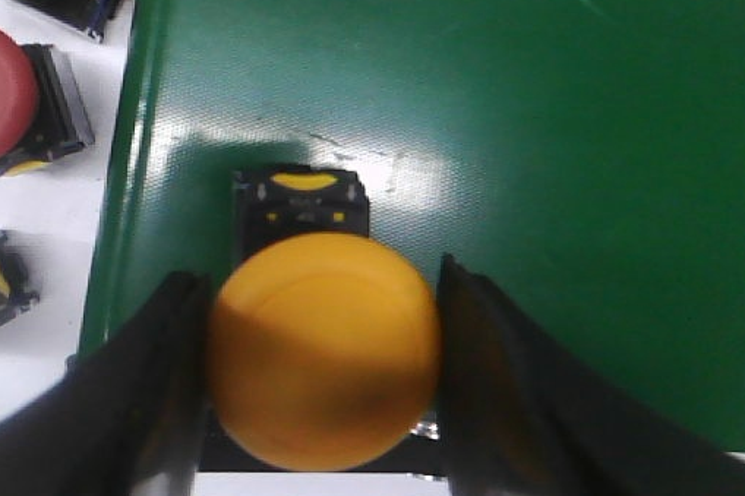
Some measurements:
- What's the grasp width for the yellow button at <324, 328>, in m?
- ~0.038 m.
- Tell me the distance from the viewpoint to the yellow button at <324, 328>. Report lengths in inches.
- ~4.5 in.
